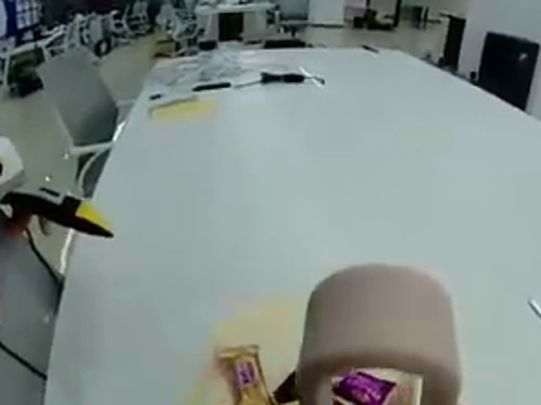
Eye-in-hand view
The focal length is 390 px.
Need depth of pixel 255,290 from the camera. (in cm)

45.4 cm

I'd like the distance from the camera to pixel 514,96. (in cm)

233.0 cm

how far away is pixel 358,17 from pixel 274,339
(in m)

6.858 m

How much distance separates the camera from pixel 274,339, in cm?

37.3 cm

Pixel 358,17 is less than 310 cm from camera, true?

no

